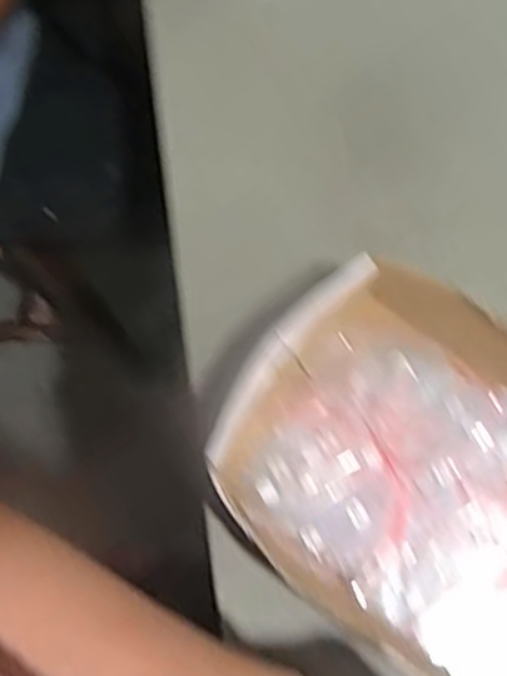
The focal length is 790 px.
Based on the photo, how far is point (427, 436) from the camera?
46.5 cm

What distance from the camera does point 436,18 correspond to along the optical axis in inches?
23.77

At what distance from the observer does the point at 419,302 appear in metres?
0.47

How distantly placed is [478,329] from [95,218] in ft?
1.47

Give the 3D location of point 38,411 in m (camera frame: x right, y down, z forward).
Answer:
(-0.342, 0.110, 1.319)

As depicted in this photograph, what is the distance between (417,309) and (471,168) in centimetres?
20.5

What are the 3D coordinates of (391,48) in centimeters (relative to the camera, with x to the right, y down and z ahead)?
(11.4, -23.9, 61.8)

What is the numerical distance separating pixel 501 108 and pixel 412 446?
0.30m

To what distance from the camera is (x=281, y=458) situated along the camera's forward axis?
470mm

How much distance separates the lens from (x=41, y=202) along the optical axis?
751 millimetres

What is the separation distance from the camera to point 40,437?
4.315ft

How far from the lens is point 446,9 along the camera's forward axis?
600 mm

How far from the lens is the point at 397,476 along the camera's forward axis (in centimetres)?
46.4

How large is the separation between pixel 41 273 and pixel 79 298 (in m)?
0.08

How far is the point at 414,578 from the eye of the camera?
442mm

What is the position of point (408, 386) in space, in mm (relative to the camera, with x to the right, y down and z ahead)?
(96, 28, 480)
